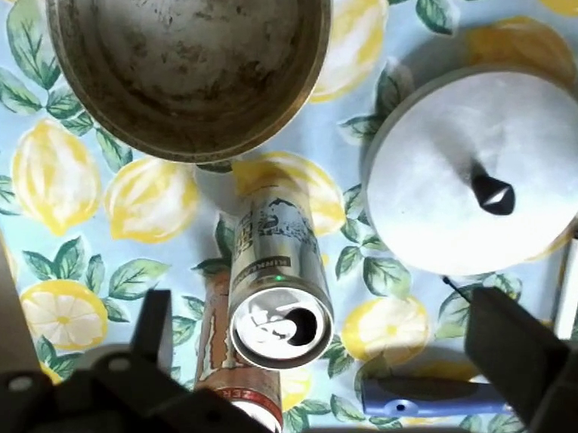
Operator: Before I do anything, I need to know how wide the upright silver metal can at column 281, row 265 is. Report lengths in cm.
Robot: Just about 5 cm.
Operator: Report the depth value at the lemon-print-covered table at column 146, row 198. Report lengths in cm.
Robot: Its depth is about 43 cm.
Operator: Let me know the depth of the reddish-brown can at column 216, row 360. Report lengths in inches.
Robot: Approximately 14 in.
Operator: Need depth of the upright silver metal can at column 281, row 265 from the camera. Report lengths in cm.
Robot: It's roughly 29 cm from the lens.
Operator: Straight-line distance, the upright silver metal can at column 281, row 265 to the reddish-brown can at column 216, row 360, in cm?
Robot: About 9 cm, straight-line.
